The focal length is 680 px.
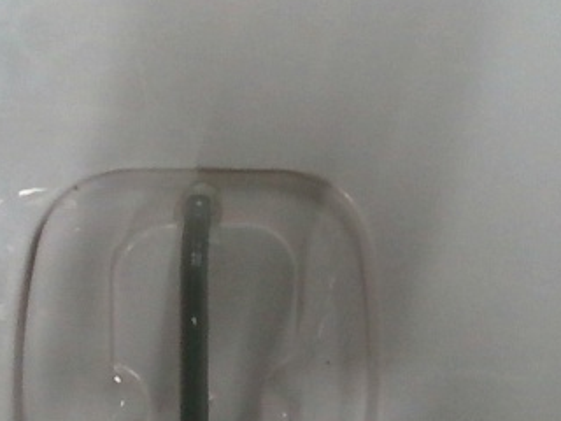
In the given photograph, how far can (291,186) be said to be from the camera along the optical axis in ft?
0.71

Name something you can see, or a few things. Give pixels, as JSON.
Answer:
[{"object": "clear handle", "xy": [198, 356]}]

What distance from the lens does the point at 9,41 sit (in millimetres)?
189

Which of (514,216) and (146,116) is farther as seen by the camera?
(514,216)

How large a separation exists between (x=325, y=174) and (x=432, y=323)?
0.06 metres

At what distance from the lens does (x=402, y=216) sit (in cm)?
22.5

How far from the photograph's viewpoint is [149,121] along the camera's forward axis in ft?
0.66

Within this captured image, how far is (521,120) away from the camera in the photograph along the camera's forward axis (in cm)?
22.8

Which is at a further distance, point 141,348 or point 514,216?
point 514,216

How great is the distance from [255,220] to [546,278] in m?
0.10

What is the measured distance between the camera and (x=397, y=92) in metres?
0.22

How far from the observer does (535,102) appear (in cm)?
22.8

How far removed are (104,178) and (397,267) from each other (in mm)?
98

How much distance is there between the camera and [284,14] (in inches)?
8.07

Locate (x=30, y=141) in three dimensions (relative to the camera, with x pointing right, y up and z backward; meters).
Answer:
(-0.073, 0.020, -0.195)

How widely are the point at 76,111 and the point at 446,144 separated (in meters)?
0.12

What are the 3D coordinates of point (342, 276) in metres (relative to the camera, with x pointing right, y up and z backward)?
(0.020, -0.021, -0.221)
